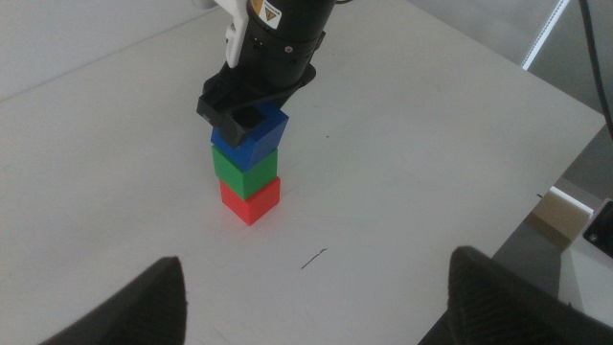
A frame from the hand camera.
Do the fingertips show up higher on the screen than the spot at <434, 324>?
yes
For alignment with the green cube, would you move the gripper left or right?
left
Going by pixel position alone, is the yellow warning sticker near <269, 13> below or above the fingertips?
above
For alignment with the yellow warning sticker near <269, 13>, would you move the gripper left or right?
left
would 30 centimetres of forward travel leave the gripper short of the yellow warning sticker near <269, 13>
no
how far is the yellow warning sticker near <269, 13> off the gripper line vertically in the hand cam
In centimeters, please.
6.2 centimetres up
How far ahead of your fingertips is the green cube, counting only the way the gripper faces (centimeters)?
32.3 centimetres
